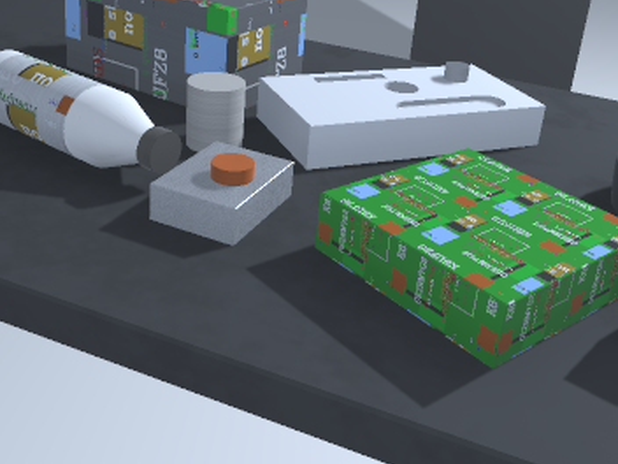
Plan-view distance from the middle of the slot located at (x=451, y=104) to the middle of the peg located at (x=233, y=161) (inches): 9
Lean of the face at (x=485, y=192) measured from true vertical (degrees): 90
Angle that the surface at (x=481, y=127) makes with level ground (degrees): 90
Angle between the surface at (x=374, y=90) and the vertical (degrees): 89
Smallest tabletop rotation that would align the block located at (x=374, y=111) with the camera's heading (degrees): 64
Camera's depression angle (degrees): 29
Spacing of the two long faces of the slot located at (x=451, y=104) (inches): 1
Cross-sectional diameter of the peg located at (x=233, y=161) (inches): 1
